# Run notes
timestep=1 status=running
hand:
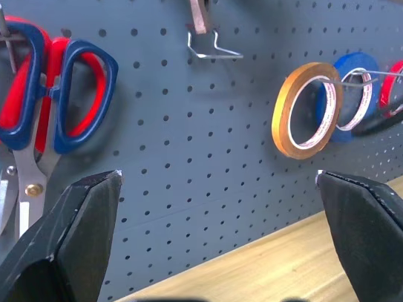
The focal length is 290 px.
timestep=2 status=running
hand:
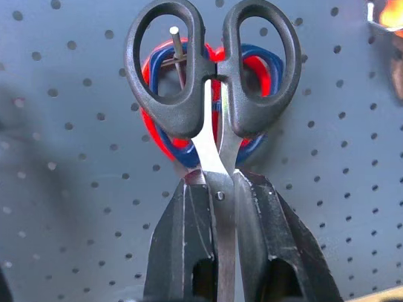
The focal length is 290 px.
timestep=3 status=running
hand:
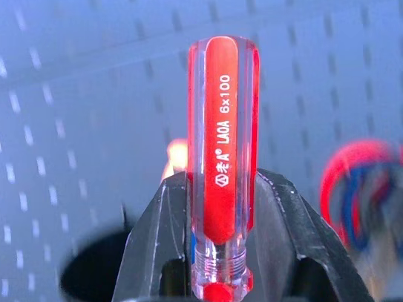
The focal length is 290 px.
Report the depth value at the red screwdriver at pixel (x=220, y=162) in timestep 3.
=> Depth: 9cm.
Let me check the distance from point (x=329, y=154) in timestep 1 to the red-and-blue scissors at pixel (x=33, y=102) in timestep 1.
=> Best guess: 37cm.
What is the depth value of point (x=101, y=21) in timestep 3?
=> I'd estimate 19cm.
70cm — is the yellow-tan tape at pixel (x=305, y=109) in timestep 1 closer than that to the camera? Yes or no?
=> Yes.
